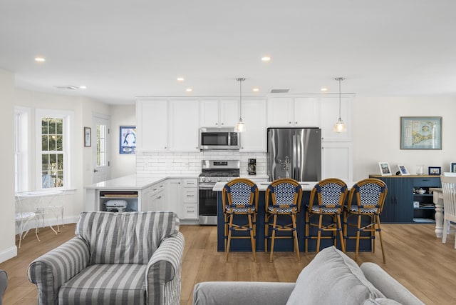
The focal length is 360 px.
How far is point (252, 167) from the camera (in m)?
6.922
